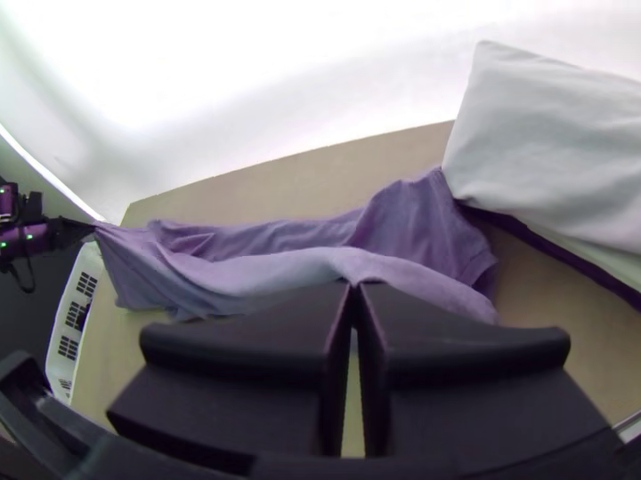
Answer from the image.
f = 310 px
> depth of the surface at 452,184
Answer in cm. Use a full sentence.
The range from the camera to the surface at 452,184 is 23 cm.
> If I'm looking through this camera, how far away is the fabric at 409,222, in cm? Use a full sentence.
The fabric at 409,222 has a depth from the camera of 27 cm.
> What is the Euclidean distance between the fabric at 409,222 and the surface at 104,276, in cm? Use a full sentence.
A straight line from the fabric at 409,222 to the surface at 104,276 would be 78 cm long.
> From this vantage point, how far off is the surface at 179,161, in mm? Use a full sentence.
The camera is separated from the surface at 179,161 by 634 mm.
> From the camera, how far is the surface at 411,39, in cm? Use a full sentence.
The z-distance from the camera to the surface at 411,39 is 33 cm.
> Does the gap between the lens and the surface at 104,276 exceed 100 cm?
no
